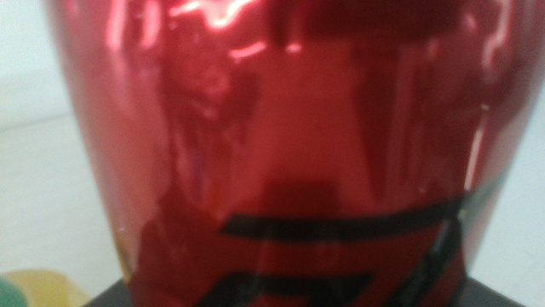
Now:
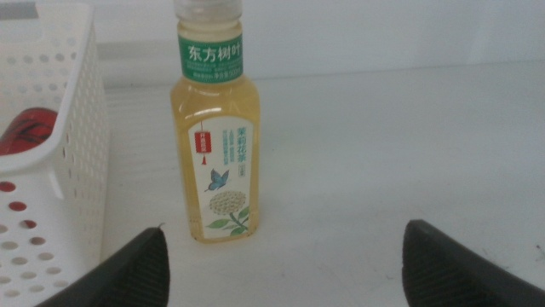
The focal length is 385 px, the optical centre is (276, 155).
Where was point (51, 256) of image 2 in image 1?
out of view
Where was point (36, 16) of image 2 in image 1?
out of view
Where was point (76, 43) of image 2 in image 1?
out of view
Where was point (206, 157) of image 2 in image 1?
out of view
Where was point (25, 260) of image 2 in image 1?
out of view
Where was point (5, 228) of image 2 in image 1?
out of view
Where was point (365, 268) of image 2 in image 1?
out of view
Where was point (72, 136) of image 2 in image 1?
out of view
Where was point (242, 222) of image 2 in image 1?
out of view
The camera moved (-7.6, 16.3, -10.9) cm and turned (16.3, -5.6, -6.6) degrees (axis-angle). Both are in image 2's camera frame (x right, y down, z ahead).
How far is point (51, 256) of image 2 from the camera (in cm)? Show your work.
Match in image 1: out of view, so can't triangulate
Depth by eye ~ 25.7 cm
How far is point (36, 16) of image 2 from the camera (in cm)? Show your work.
Match in image 1: out of view, so can't triangulate
Depth by eye ~ 37.1 cm
